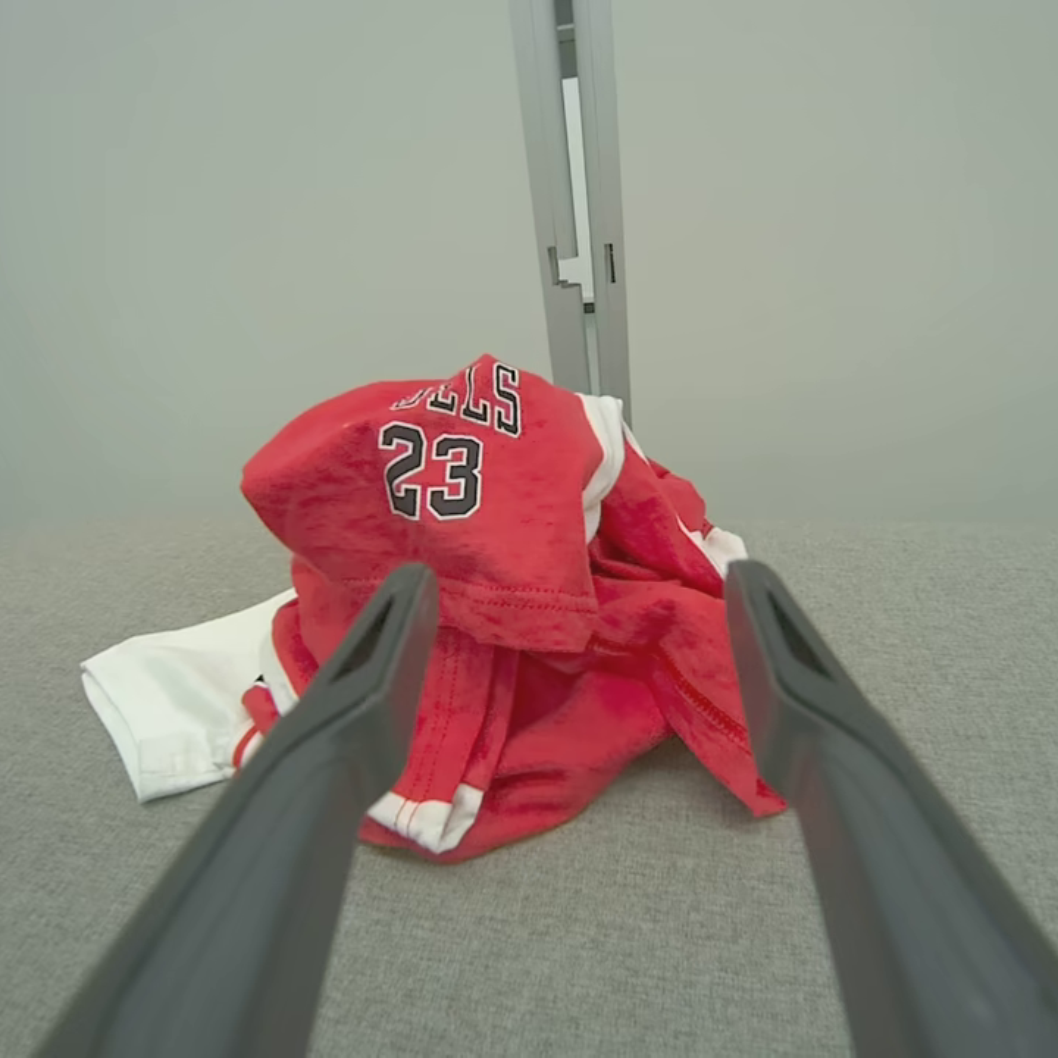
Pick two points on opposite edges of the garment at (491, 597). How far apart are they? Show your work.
Real span: about 15.6 cm
Endpoints: (458, 374), (527, 835)
Apparent span = sqrt((527 - 458)^2 + (835 - 374)^2) = 466 px
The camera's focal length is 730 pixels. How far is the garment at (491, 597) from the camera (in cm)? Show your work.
Depth = focal length * real span / apparent span = 730 * 15.6 / 466 = 24.4 cm
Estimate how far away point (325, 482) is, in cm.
23.6
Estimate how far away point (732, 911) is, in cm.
21.3
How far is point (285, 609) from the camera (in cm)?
30.0
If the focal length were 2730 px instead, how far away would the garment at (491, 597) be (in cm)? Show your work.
Depth = focal length * real span / apparent span = 2730 * 15.6 / 466 = 91.4 cm
